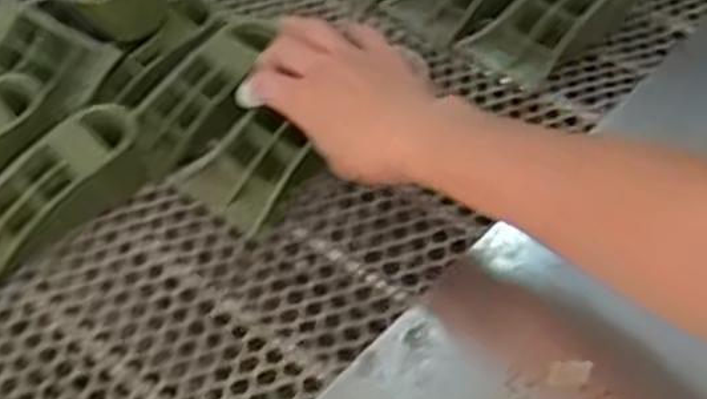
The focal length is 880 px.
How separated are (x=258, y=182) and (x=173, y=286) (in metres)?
0.086

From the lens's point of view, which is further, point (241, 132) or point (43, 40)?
point (43, 40)

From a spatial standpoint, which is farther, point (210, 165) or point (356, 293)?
point (210, 165)

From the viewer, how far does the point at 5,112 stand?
597mm

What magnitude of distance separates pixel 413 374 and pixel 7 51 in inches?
15.55

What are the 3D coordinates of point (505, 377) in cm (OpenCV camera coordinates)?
(7.4, 8.6, 42.3)

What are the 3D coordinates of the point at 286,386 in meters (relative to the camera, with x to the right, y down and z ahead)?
(-0.034, 0.096, 0.456)

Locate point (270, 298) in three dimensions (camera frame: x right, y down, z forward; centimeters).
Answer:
(-4.6, 5.6, 50.1)

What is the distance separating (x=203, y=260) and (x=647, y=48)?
35.3 cm

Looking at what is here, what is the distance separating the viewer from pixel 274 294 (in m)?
0.503

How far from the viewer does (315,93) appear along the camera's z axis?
0.501 m

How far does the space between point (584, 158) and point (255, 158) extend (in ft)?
0.807

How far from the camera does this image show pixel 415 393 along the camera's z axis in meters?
0.420

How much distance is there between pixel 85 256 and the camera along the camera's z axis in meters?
0.551

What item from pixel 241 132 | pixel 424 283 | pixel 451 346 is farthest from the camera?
pixel 241 132

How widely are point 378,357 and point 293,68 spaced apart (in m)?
0.187

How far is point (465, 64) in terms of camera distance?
0.643m

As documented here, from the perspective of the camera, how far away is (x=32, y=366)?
494 millimetres

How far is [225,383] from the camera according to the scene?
46.2 centimetres

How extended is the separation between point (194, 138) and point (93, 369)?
16.7 centimetres

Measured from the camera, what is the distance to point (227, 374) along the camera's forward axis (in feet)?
1.533

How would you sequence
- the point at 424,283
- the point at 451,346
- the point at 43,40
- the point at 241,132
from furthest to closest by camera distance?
the point at 43,40 > the point at 241,132 > the point at 424,283 > the point at 451,346

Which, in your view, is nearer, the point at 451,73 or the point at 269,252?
the point at 269,252
